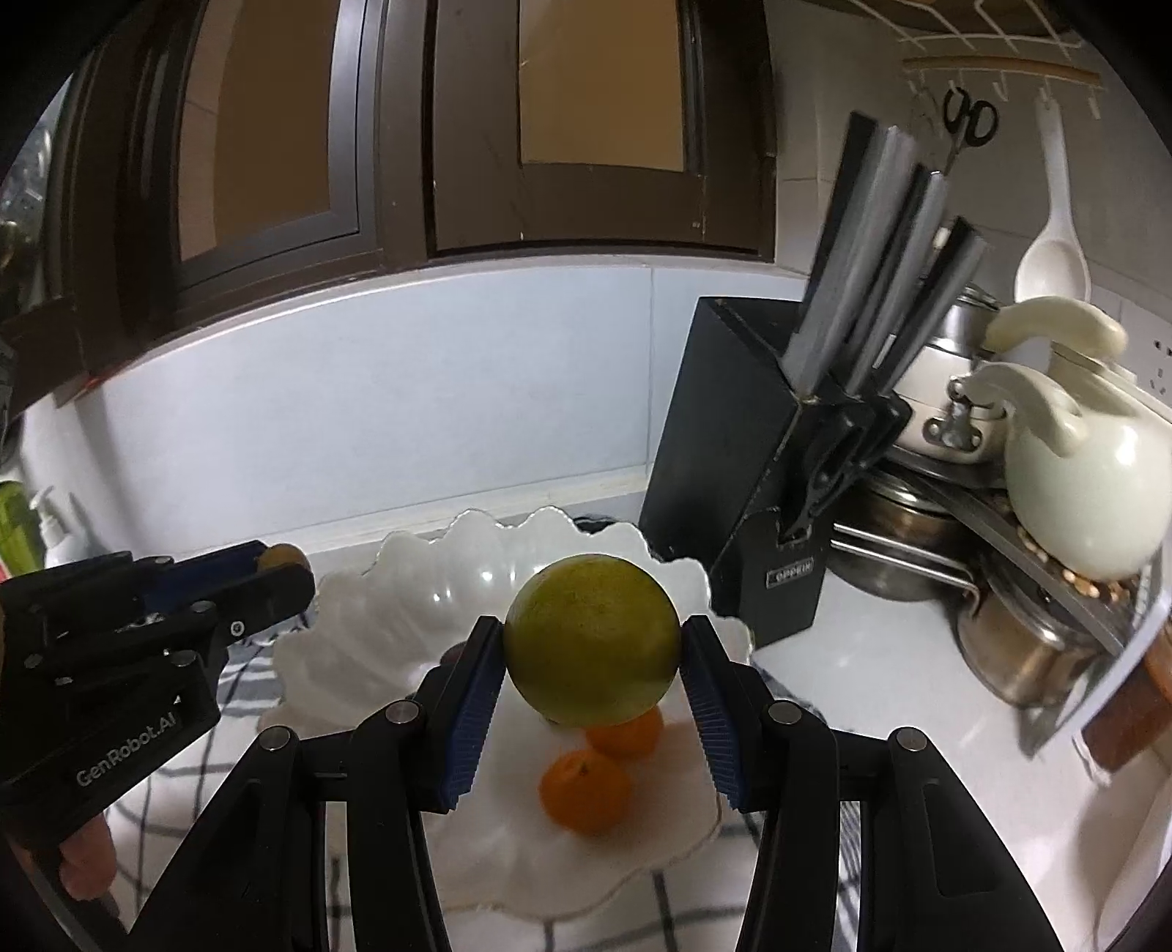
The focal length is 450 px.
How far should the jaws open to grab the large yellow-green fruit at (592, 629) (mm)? 44 mm
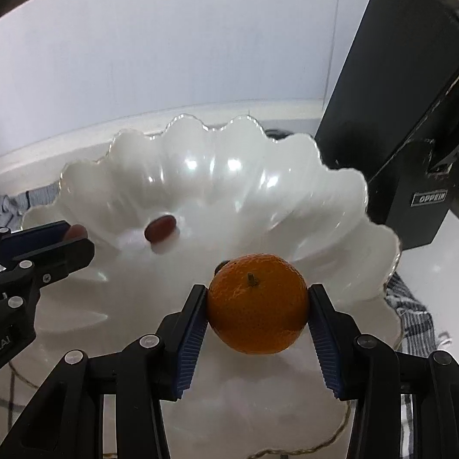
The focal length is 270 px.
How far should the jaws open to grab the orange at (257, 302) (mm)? 42 mm
